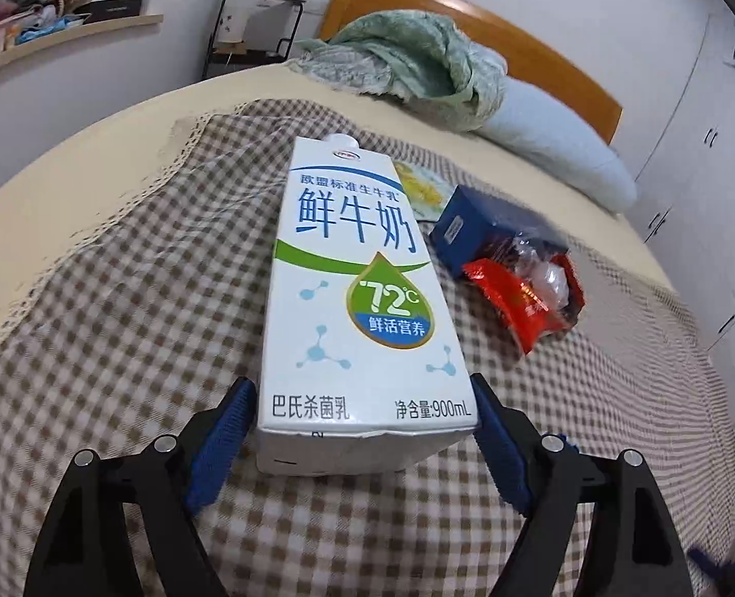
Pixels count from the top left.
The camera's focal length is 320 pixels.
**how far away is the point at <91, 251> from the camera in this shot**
I'd estimate 14.7 cm.

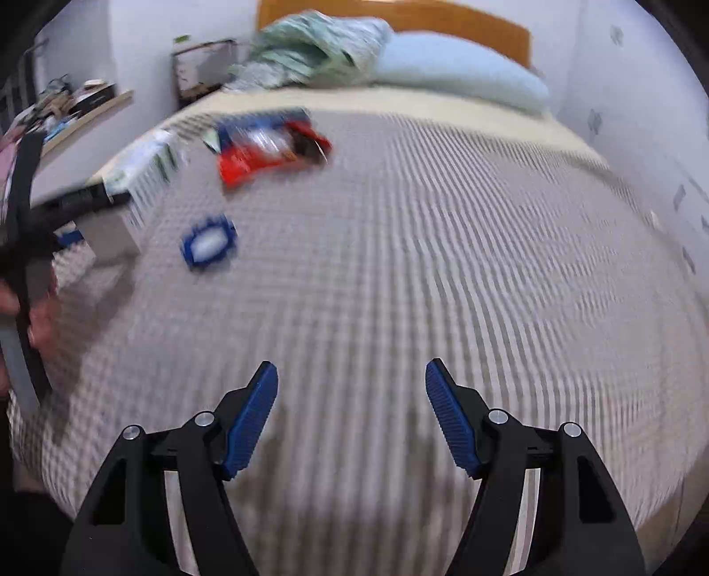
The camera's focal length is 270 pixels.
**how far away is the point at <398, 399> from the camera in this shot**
I'd estimate 15.3 cm.

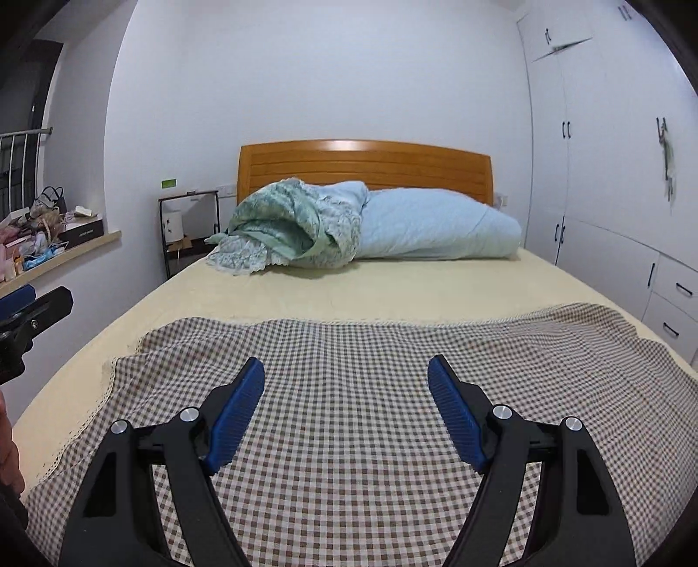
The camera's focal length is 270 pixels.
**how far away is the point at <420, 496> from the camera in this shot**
I'd estimate 22.5 cm.

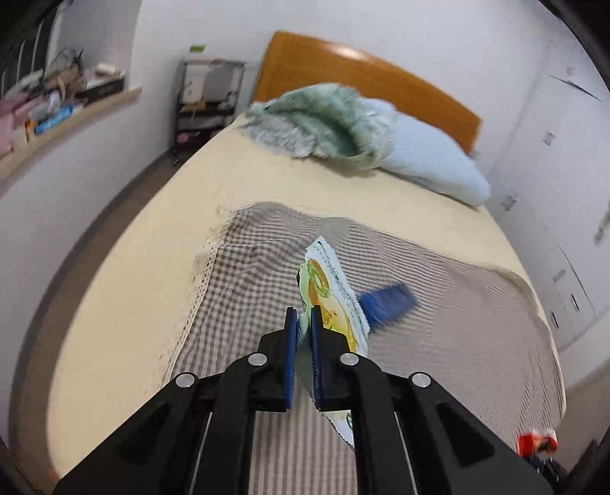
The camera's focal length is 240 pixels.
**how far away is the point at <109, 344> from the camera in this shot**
I'd estimate 25.8 cm.

